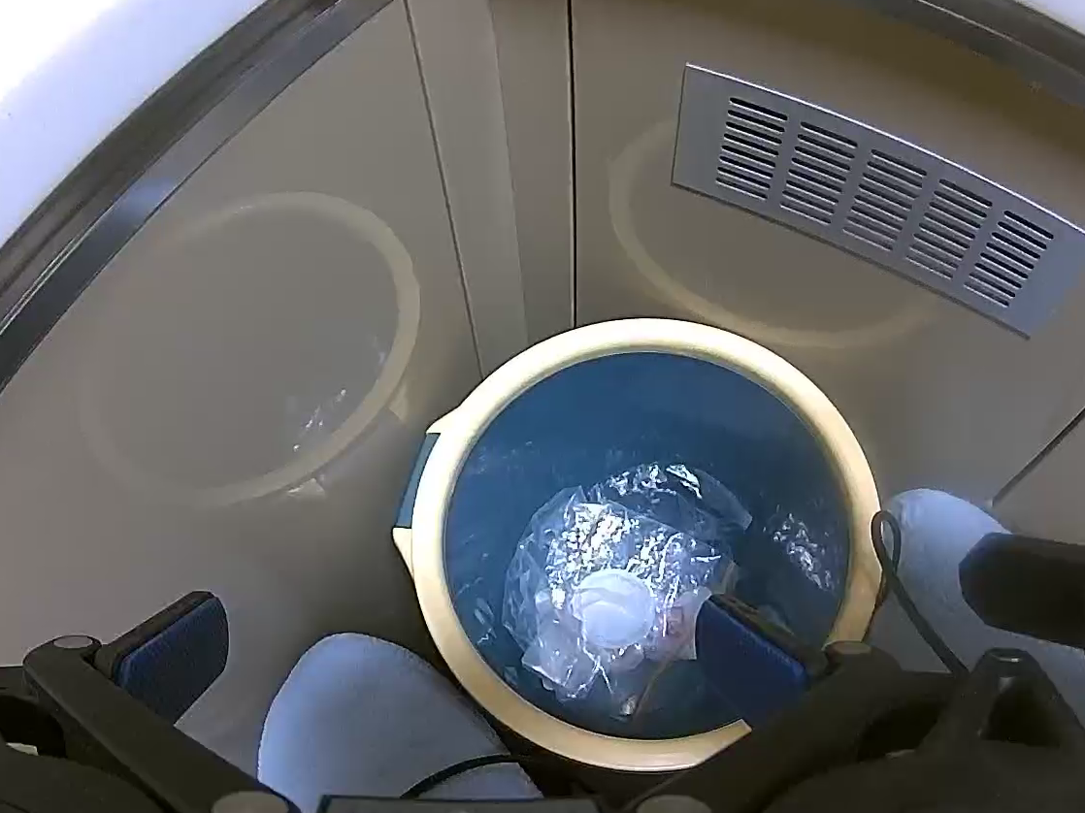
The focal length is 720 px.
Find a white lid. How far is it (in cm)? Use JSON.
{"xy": [613, 602], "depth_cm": 63.1}
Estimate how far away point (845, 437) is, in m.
0.43
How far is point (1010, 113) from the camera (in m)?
0.23
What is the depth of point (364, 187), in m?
0.32
